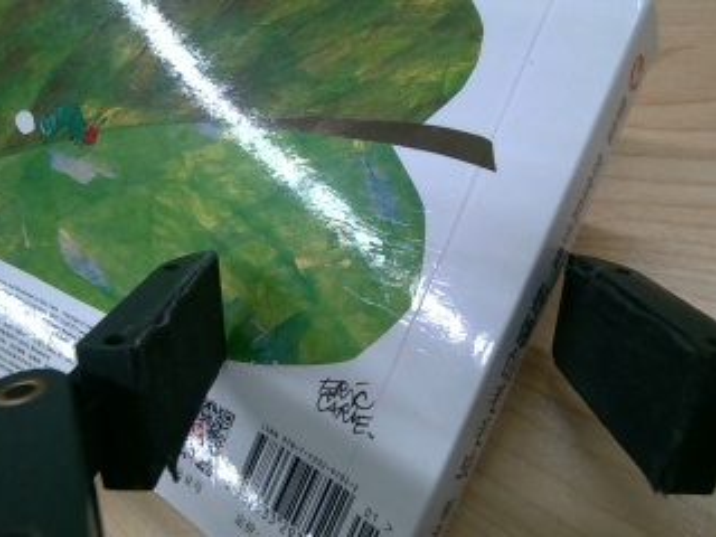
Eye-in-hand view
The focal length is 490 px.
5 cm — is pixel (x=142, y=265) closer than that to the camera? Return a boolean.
False
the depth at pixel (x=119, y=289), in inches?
4.0 in
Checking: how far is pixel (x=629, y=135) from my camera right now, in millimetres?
140 mm
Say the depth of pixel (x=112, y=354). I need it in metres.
0.059 m
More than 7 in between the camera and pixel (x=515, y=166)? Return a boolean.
False
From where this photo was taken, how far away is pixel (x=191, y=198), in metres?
0.102 m
